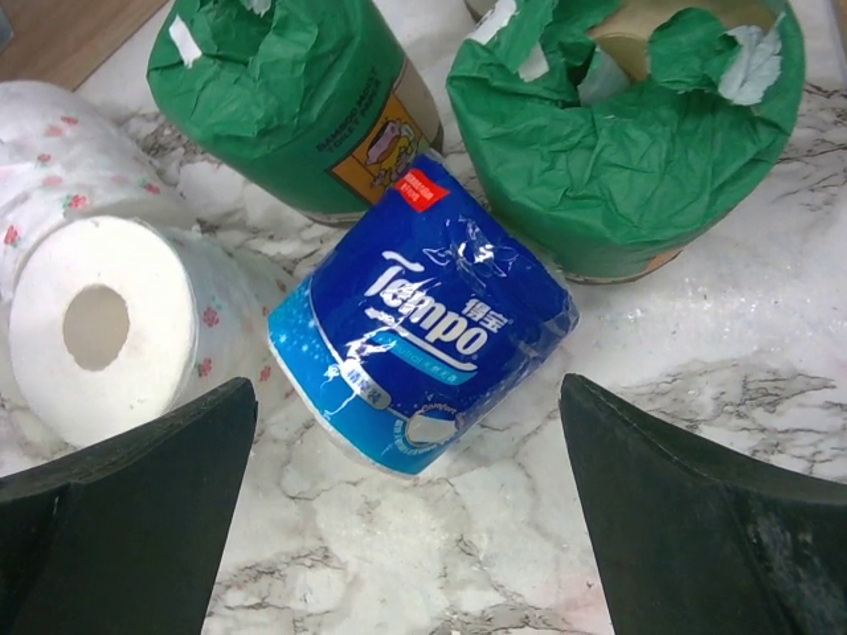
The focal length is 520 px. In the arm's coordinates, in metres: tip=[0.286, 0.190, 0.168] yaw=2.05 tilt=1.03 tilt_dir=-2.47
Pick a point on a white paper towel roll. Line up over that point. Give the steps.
White paper towel roll: at (136, 316)
Where the gripper would land: (462, 388)
Offset right in the picture ≈ -0.139 m
Offset up in the picture ≈ 0.033 m
Picture right, in the arm's axes = (cos(yaw), sin(yaw)) = (cos(2.05), sin(2.05)) = (-0.461, 0.887)
Picture up, in the arm's axes = (-sin(yaw), cos(yaw)) = (-0.887, -0.461)
Move = offset right · picture right + offset up · picture up = -0.139 · (-0.461, 0.887) + 0.033 · (-0.887, -0.461) = (0.035, -0.139) m
Goal = tip + move = (0.286, 0.190) + (0.035, -0.139) = (0.321, 0.051) m
Length of the move = √(0.035² + (-0.139)²) = 0.143 m
Lined up to begin with (within 0.02 m)? 0.143 ≥ 0.02, so no
